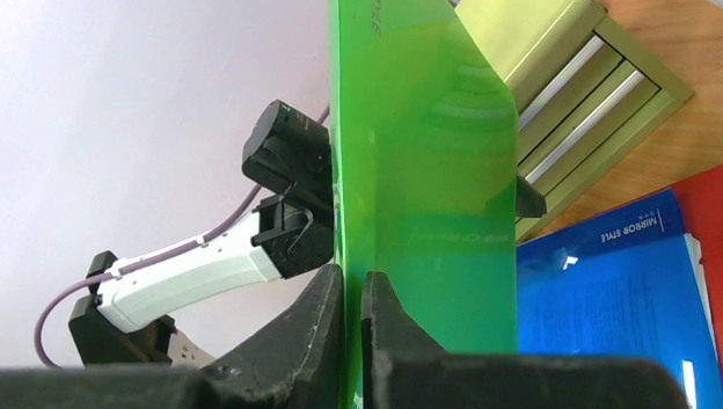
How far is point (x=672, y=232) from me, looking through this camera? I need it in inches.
16.3in
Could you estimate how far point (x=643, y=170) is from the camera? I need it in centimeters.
49.6cm
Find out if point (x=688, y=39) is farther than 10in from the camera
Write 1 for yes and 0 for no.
1
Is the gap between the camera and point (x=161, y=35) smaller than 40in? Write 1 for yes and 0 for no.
1
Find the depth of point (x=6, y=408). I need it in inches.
1.3in
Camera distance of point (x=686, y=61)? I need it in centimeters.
50.2cm
